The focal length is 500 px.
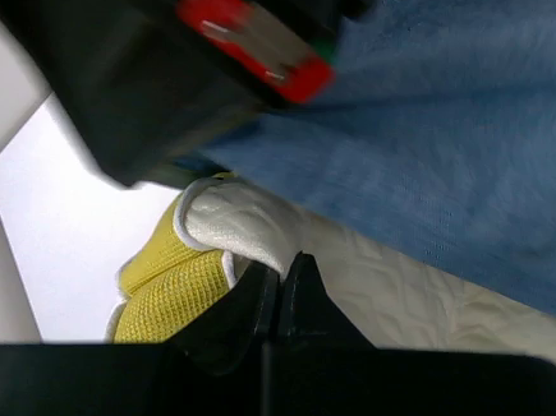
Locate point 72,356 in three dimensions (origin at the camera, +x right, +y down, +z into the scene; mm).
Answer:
(-14, 10, 34)

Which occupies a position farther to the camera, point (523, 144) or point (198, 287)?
point (523, 144)

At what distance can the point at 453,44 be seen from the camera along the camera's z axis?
184 millimetres

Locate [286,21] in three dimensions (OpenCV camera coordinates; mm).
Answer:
(1, -25, 68)

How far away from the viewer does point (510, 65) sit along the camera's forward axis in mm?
185

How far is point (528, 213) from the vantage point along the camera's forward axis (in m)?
0.188

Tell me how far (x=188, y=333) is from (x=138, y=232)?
43.6 centimetres

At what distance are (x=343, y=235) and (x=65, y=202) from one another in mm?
469

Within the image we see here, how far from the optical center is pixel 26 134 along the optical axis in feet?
2.020

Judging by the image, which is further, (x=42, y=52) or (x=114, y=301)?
(x=114, y=301)

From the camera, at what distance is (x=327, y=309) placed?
0.315 ft

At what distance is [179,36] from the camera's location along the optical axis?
7.2 cm

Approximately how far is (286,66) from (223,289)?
0.258ft

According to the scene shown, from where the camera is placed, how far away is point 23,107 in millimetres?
603

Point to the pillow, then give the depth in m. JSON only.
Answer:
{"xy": [231, 220], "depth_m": 0.140}

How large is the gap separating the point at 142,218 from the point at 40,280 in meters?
0.171

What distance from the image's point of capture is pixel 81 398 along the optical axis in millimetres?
32

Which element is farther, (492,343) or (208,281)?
(492,343)
